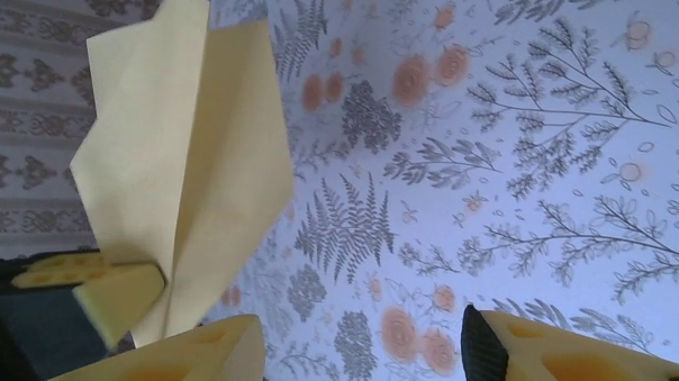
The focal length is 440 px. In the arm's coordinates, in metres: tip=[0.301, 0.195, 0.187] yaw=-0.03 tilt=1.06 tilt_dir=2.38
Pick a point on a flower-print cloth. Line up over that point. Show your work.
Flower-print cloth: pixel (504, 120)
Going straight down, the gripper lands at: (673, 280)
Error right in the image ≈ -0.079 m
Error up in the image ≈ 0.093 m
Image right, in the arm's axes = (cos(yaw), sin(yaw)) = (cos(-0.03), sin(-0.03)) = (1.000, -0.030)
Image up, in the arm's axes = (-sin(yaw), cos(yaw)) = (0.030, 1.000)
Move = error right · image right + error up · image up = -0.079 · (1.000, -0.030) + 0.093 · (0.030, 1.000) = (-0.076, 0.095) m
Target = tip + move = (0.301, 0.195) + (-0.076, 0.095) = (0.225, 0.290) m
Distance to move = √((-0.076)² + 0.095²) = 0.122 m
Lined up to begin with (within 0.02 m)? 0.122 ≥ 0.02, so no
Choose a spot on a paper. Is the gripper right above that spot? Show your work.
Paper: pixel (189, 154)
Going straight down, the gripper lands at: (673, 280)
Error right in the image ≈ -0.134 m
Error up in the image ≈ 0.062 m
Image right, in the arm's axes = (cos(yaw), sin(yaw)) = (cos(-0.03), sin(-0.03)) = (1.000, -0.030)
Image up, in the arm's axes = (-sin(yaw), cos(yaw)) = (0.030, 1.000)
Move = error right · image right + error up · image up = -0.134 · (1.000, -0.030) + 0.062 · (0.030, 1.000) = (-0.132, 0.066) m
Target = tip + move = (0.301, 0.195) + (-0.132, 0.066) = (0.169, 0.261) m
Distance to move = √((-0.132)² + 0.066²) = 0.148 m
Lined up (within 0.02 m)? 0.148 ≥ 0.02, so no
